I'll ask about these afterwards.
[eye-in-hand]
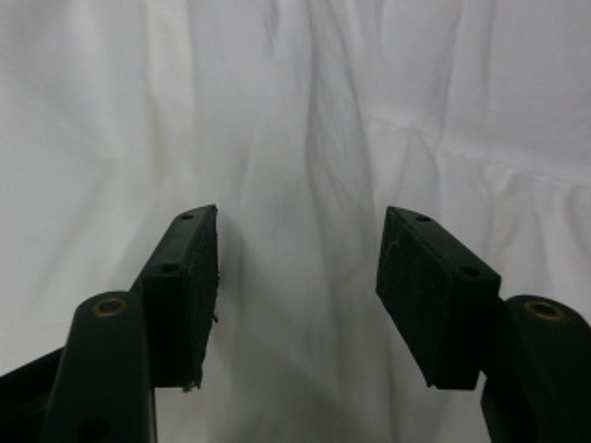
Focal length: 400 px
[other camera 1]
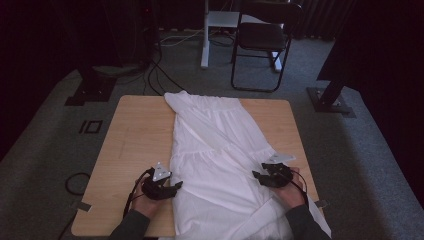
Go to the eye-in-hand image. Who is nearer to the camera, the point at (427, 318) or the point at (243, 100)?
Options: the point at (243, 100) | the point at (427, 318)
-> the point at (427, 318)
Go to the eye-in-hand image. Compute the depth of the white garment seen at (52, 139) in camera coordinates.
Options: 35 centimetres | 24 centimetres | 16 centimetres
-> 16 centimetres
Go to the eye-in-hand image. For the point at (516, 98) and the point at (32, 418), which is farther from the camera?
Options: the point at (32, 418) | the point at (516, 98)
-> the point at (516, 98)
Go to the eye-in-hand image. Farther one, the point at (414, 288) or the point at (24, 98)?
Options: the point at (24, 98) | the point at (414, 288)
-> the point at (24, 98)
